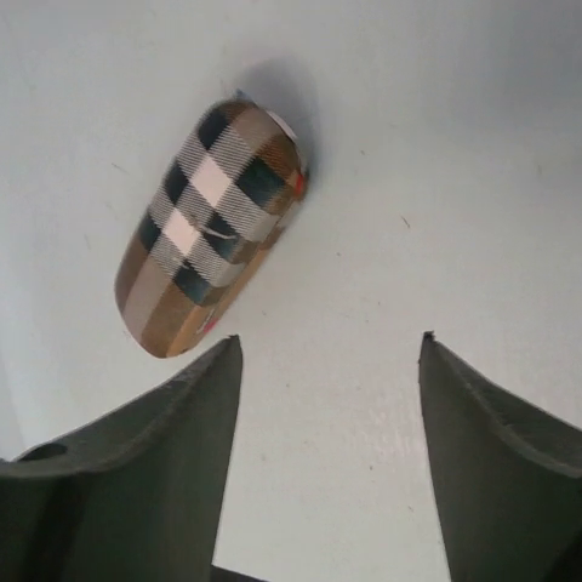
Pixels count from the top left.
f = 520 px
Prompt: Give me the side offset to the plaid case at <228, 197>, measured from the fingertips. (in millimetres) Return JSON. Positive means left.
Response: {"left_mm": 46}

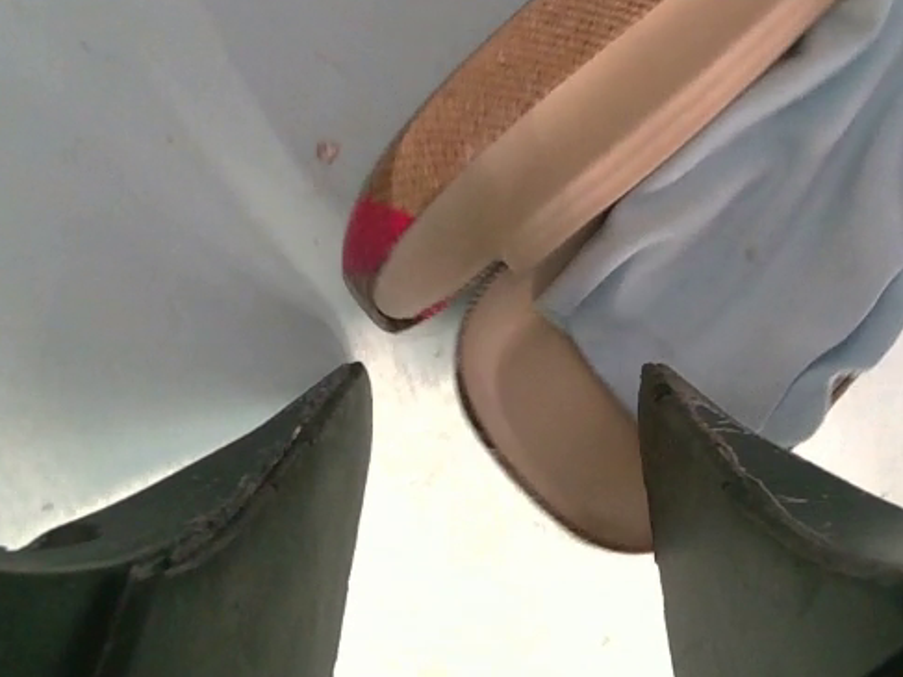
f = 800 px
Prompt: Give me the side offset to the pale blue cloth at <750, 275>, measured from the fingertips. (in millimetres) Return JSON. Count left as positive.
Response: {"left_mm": -51}

